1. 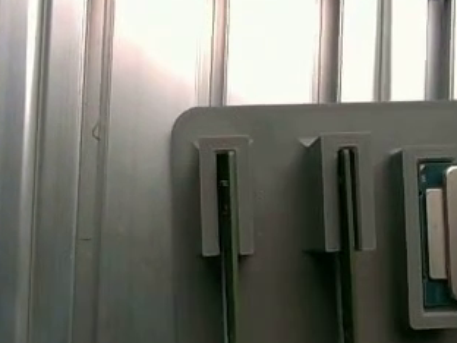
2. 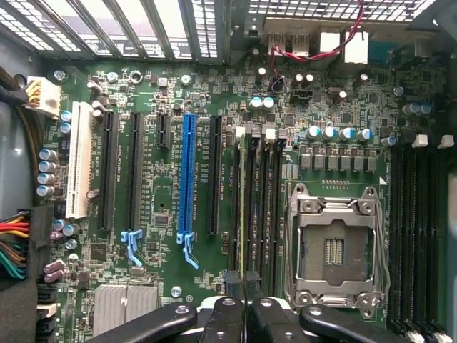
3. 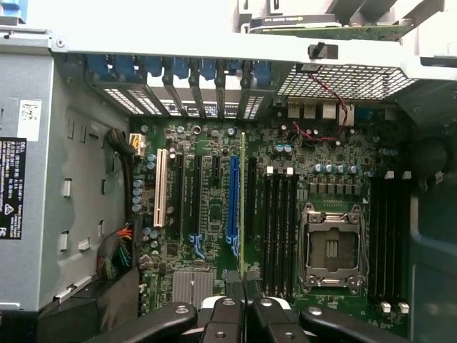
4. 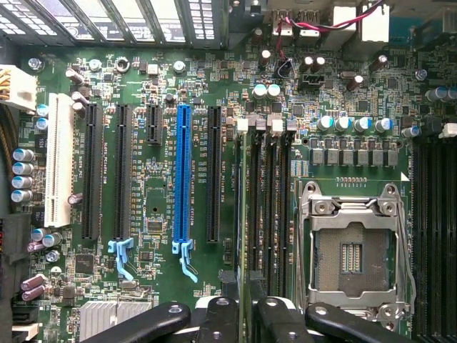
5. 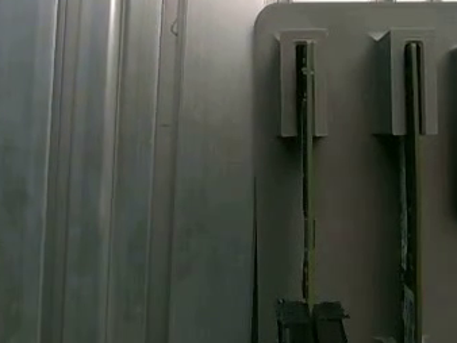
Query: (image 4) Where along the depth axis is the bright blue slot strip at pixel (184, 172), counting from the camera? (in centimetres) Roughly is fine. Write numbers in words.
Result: Nineteen centimetres
